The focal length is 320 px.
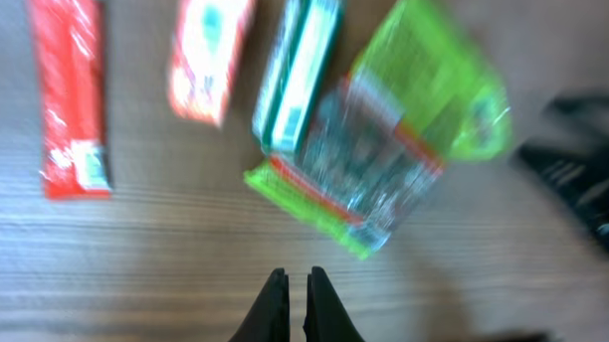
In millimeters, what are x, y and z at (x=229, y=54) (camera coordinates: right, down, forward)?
(-35, -55, 151)

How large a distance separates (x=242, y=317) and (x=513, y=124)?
0.309m

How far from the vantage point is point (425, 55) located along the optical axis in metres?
0.222

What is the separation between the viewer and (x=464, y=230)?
0.339 metres

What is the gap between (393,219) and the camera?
0.266 m

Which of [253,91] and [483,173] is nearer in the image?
[253,91]

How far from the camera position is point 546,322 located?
1.610 feet

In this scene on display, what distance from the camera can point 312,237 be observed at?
0.282 m

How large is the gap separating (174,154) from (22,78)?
0.089 metres

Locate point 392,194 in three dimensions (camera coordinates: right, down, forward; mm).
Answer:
(69, 18, 255)

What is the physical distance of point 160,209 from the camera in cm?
22.9

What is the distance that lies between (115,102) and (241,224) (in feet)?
0.400

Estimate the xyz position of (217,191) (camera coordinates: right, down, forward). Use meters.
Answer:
(-0.064, 0.015, 0.237)

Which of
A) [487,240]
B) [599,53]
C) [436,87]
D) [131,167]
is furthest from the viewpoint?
[487,240]

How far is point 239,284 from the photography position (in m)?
0.281

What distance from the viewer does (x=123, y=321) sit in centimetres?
26.1

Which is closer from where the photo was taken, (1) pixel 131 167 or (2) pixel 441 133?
(1) pixel 131 167

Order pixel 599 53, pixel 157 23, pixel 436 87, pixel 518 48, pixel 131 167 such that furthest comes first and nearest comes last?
pixel 599 53 → pixel 518 48 → pixel 436 87 → pixel 131 167 → pixel 157 23

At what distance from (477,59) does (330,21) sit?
14.6cm

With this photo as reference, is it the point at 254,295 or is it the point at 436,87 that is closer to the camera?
the point at 436,87

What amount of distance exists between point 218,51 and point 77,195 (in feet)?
0.448

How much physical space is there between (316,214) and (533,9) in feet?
0.770

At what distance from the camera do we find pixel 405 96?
0.227m
